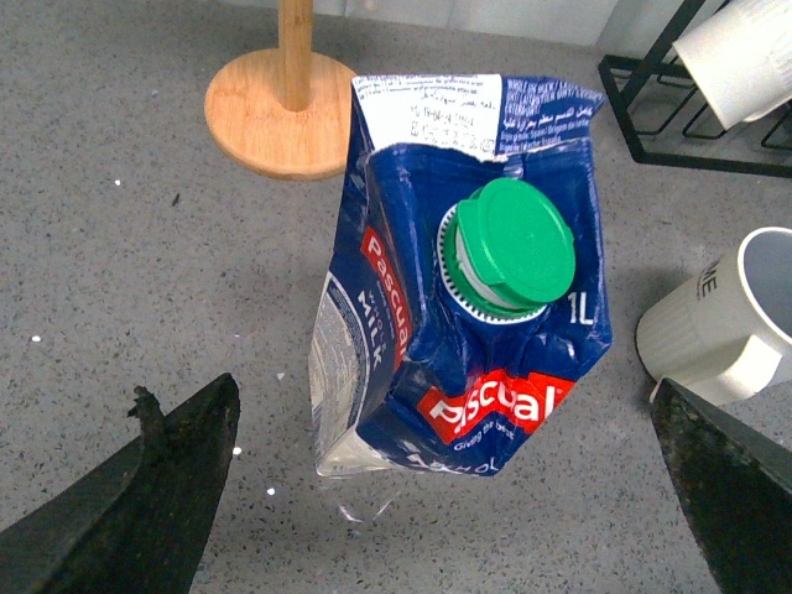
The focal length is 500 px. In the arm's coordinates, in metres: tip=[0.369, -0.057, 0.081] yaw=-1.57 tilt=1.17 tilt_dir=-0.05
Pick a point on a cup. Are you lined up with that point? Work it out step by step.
Cup: pixel (735, 55)
Spot straight below the gripper: (355, 559)
Gap right in the picture ≈ 0.237 m
Gap up in the picture ≈ 0.306 m
Picture right, in the arm's axes = (cos(yaw), sin(yaw)) = (cos(-1.57), sin(-1.57)) = (0.001, -1.000)
Picture up, in the arm's axes = (-sin(yaw), cos(yaw)) = (1.000, 0.001)
Move = gap right × picture right + gap up × picture up = 0.237 × (0.001, -1.000) + 0.306 × (1.000, 0.001) = (0.306, -0.237) m
Target = tip + move = (0.369, -0.057) + (0.306, -0.237) = (0.675, -0.294) m
Distance to move = √(0.306² + (-0.237)²) = 0.387 m
Lined up (within 0.02 m)? 0.387 ≥ 0.02, so no
